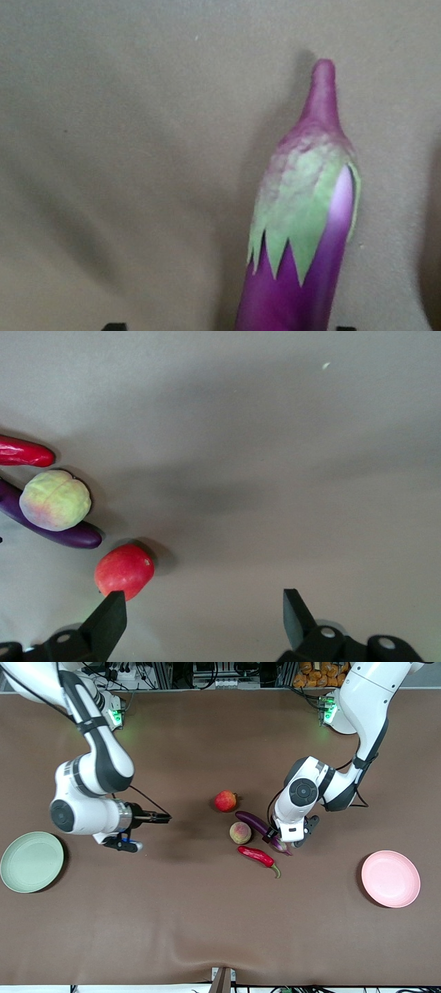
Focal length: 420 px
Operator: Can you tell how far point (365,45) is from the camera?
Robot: From the lens, point (365,45) is about 0.157 m away.
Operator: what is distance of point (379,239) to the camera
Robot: Point (379,239) sits 0.168 m from the camera.
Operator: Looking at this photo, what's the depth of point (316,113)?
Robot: Point (316,113) lies at roughly 0.144 m from the camera.
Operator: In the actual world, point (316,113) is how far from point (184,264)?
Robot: Point (316,113) and point (184,264) sit about 0.087 m from each other.
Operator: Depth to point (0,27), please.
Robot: The depth of point (0,27) is 0.175 m.
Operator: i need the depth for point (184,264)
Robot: Along the camera's viewing axis, point (184,264) is 0.181 m out.
